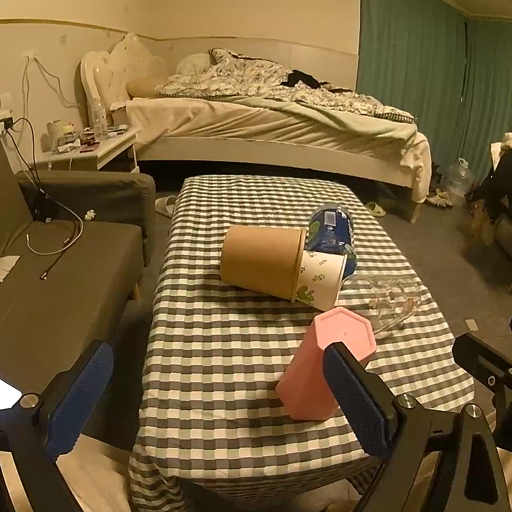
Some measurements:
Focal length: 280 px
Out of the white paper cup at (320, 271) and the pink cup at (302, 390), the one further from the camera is the white paper cup.
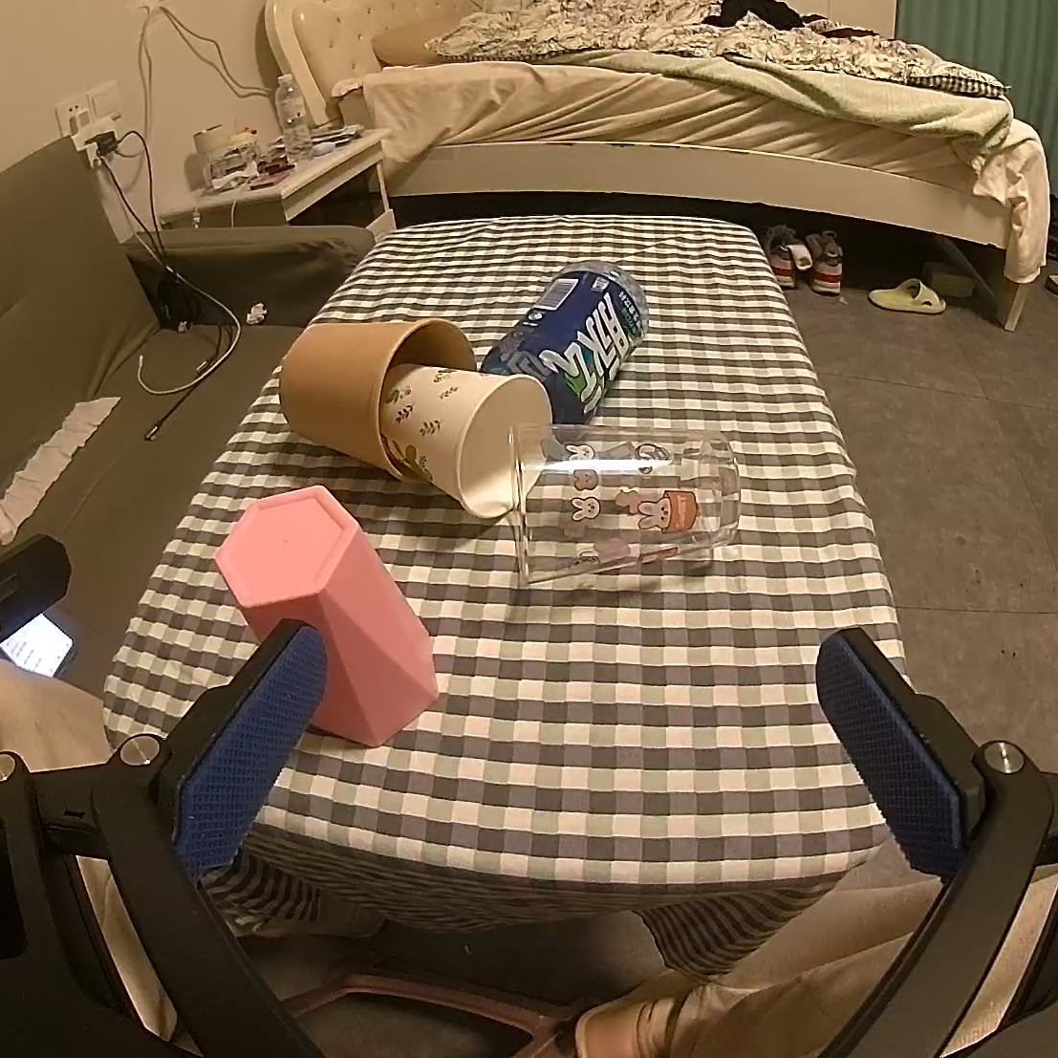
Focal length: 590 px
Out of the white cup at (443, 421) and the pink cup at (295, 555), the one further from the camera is the white cup.
